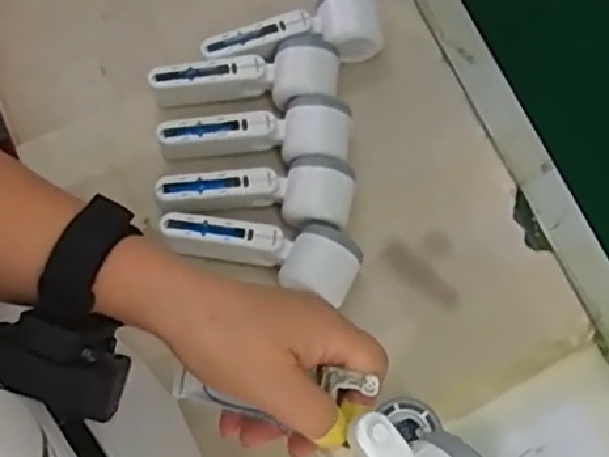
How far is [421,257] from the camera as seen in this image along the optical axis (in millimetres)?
649

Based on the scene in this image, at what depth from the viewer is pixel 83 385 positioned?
0.335 meters

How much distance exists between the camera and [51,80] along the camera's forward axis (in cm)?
66.8

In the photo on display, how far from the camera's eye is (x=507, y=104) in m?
0.689

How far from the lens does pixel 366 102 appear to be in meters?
0.672

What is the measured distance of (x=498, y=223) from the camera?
0.659m

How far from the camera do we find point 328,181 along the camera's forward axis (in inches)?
23.85

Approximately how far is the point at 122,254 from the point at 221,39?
14.40 inches

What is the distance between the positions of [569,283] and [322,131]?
0.255 metres

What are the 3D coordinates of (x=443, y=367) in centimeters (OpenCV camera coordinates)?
(11.8, 11.8, 62.7)

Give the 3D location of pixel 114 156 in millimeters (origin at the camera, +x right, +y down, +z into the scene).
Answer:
(-171, -65, 648)

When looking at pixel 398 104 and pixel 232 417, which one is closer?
pixel 232 417

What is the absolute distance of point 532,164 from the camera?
0.674 m

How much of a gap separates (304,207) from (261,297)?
282mm

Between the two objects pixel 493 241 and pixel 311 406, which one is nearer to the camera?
pixel 311 406

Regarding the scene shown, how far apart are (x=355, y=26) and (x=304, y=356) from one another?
39.6 centimetres

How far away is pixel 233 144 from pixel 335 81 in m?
0.105

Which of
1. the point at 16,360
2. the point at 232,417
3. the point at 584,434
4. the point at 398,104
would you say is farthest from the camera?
the point at 398,104

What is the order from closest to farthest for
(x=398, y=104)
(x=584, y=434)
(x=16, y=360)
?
1. (x=16, y=360)
2. (x=584, y=434)
3. (x=398, y=104)

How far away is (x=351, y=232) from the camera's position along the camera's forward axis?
644 millimetres

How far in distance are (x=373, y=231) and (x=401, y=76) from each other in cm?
15.2

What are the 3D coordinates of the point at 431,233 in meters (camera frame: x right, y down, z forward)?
(0.112, 0.005, 0.655)
